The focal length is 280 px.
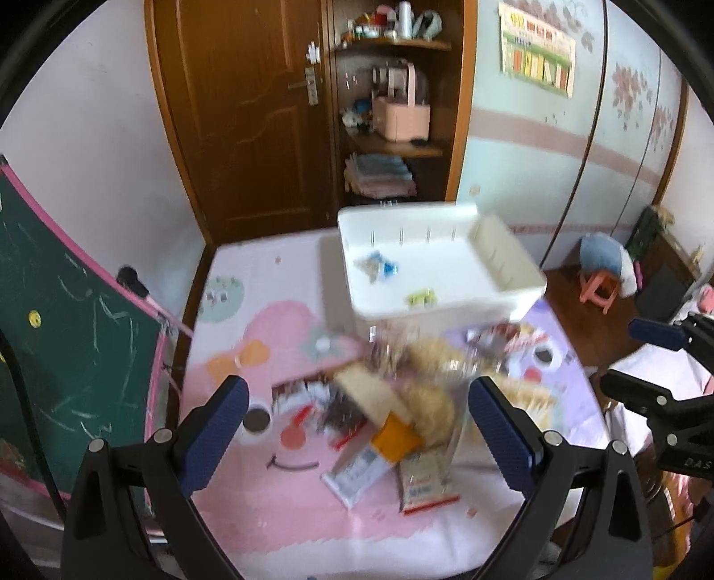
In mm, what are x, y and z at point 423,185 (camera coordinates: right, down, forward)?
(300, -511, 1104)

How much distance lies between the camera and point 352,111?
112.8 centimetres

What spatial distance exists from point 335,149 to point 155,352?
125.7cm

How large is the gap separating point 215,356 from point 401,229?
1.379 ft

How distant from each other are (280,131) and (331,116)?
0.267 metres

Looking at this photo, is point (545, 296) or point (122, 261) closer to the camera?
point (122, 261)

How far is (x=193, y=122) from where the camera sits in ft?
3.324

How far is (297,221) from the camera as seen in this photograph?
1591mm

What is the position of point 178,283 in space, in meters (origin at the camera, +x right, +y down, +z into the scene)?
(-0.918, -0.097, 1.213)

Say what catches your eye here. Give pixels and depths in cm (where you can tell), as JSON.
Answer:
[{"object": "brown door", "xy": [250, 112], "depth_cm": 104.8}, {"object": "pink-and-lilac cartoon mat", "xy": [250, 500], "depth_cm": 26.4}, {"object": "green chalkboard", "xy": [76, 312]}]

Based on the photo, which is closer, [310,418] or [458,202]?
[310,418]

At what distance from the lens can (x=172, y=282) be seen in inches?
45.54

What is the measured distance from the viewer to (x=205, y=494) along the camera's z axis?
0.858ft

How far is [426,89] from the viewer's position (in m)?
0.768

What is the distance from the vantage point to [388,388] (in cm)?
34.9

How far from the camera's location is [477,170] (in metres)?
0.885

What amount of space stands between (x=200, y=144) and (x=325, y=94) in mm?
704

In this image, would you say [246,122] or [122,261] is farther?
[246,122]
